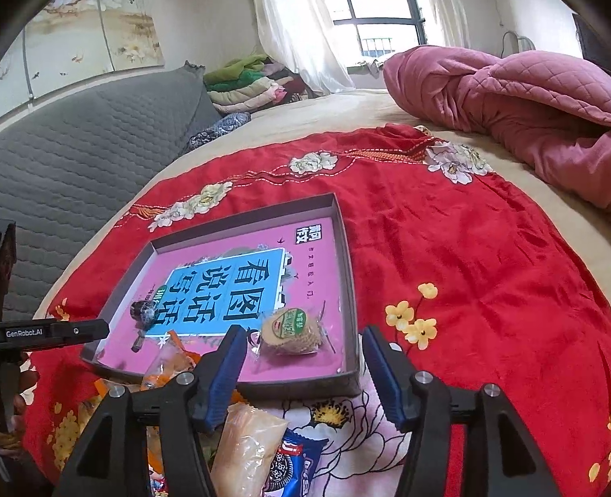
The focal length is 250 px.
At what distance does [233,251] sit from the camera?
1.005ft

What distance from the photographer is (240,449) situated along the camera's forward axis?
9.2cm

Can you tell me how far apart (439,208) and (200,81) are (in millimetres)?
1912

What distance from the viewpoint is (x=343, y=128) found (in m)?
0.67

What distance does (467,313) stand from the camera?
0.17 meters

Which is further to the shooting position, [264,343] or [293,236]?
[293,236]

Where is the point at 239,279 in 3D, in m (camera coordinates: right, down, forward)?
(-0.072, 0.033, 0.260)

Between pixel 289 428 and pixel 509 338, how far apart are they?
0.572ft

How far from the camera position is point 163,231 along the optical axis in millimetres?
419

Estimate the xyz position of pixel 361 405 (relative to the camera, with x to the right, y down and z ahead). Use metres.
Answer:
(0.035, 0.098, 0.129)

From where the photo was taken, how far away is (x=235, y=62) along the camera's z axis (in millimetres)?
1536

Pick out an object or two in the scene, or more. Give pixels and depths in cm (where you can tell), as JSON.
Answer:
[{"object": "shallow grey box", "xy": [347, 266], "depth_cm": 19.9}, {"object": "grey padded headboard", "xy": [76, 145]}, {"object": "round wrapped biscuit", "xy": [291, 331], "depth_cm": 16.0}, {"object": "pink quilt", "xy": [510, 101]}, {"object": "orange packet", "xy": [167, 366], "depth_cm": 11.3}, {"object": "blue cookie pack", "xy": [295, 471], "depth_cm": 9.4}]

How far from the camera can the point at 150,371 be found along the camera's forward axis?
10.7cm

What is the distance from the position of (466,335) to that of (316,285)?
138mm

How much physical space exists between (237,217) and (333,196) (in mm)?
131

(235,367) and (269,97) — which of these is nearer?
(235,367)

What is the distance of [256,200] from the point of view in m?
0.39

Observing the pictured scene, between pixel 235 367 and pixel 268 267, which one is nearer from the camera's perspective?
pixel 235 367
